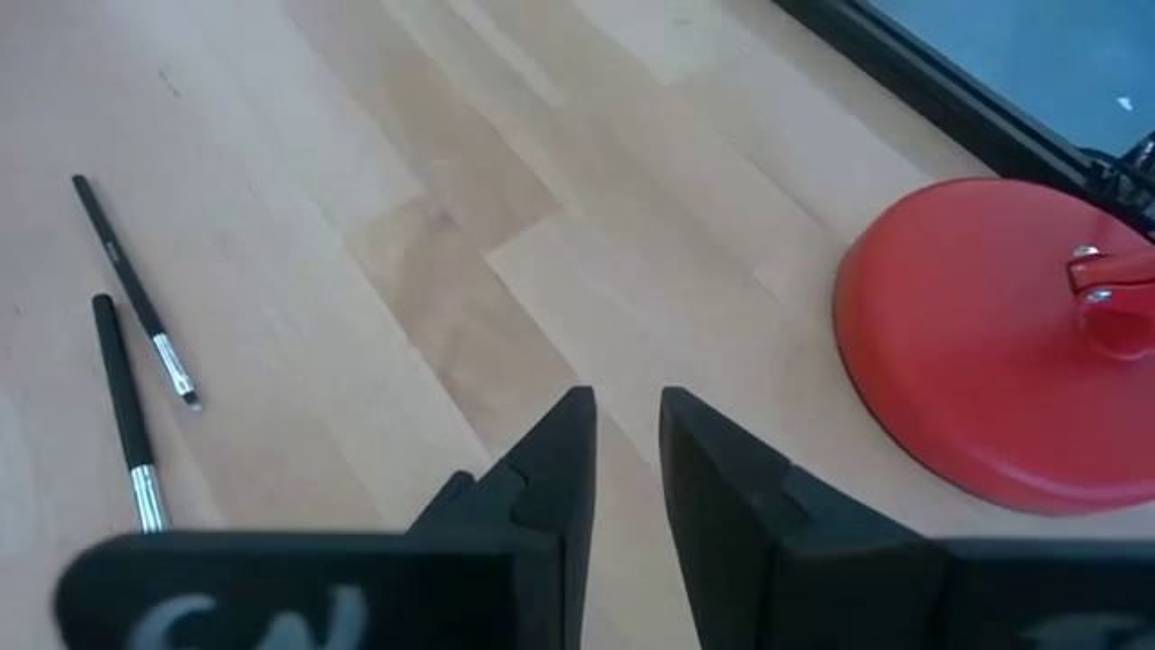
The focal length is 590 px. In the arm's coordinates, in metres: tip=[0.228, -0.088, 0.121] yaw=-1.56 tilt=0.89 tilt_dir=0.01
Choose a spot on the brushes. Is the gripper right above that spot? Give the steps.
Brushes: at (147, 315)
Where the gripper would land: (608, 547)
Error right in the image ≈ -0.195 m
Error up in the image ≈ 0.090 m
Image right, in the arm's axes = (cos(yaw), sin(yaw)) = (cos(-1.56), sin(-1.56)) = (0.011, -1.000)
Image up, in the arm's axes = (-sin(yaw), cos(yaw)) = (1.000, 0.011)
Move = error right × image right + error up × image up = -0.195 × (0.011, -1.000) + 0.090 × (1.000, 0.011) = (0.088, 0.196) m
Goal = tip + move = (0.228, -0.088) + (0.088, 0.196) = (0.316, 0.108) m
Distance to move = √(0.088² + 0.196²) = 0.215 m
Lined up (within 0.02 m)? 0.215 ≥ 0.02, so no
